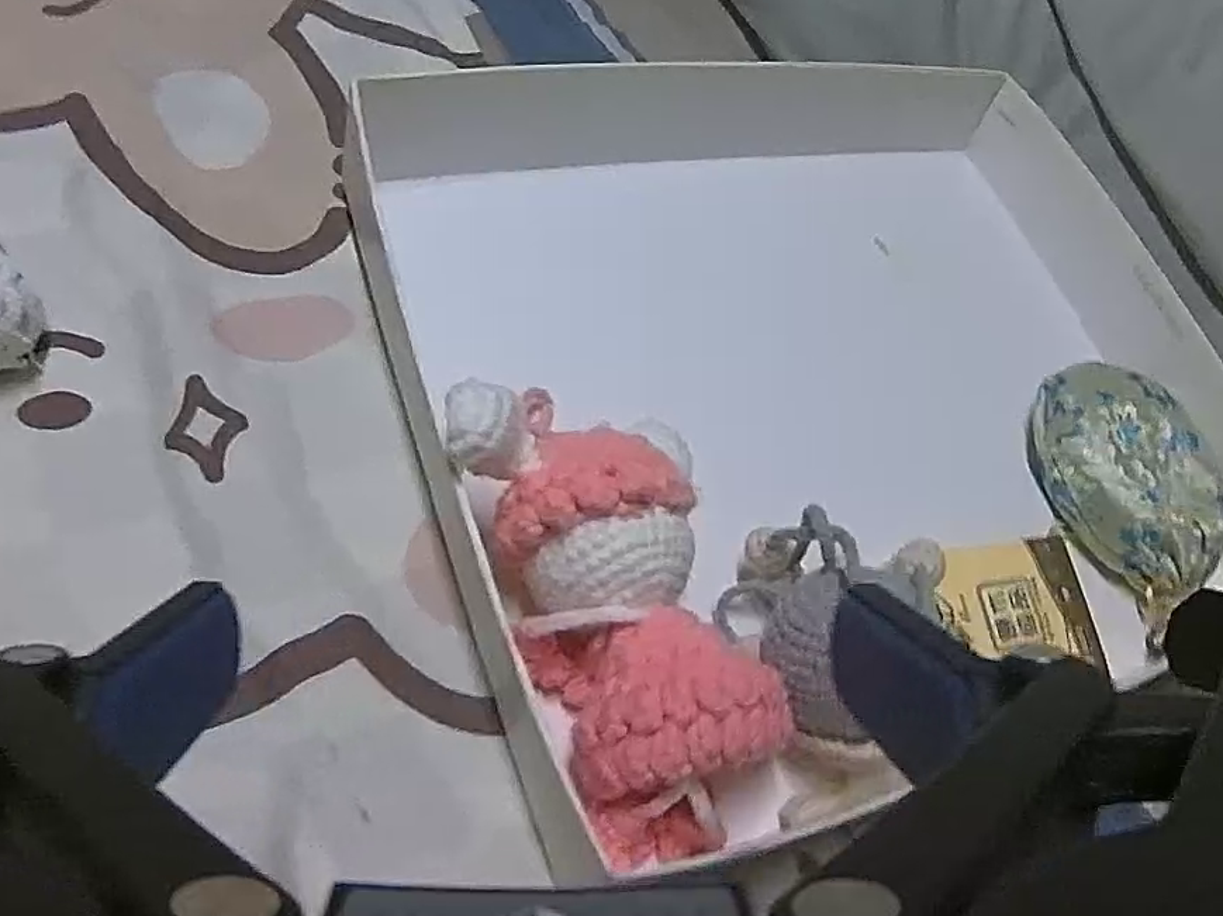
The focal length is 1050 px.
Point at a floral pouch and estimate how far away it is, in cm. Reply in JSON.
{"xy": [1123, 476], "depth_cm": 33.6}
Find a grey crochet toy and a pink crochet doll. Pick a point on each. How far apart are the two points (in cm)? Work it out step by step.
Grey crochet toy: pixel (800, 638), depth ≈ 26.2 cm
Pink crochet doll: pixel (624, 595), depth ≈ 26.4 cm
Gap in the image plane ≈ 4.8 cm
Depth gap = 26.4 − 26.2 = 0.2 cm
Distance = √(gap in the image plane² + depth gap²) = √(4.8² + 0.2²) = 4.8 cm
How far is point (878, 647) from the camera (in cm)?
12.5
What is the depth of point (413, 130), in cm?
37.3
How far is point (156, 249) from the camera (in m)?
0.351
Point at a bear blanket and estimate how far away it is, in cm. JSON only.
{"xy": [47, 33], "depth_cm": 40.9}
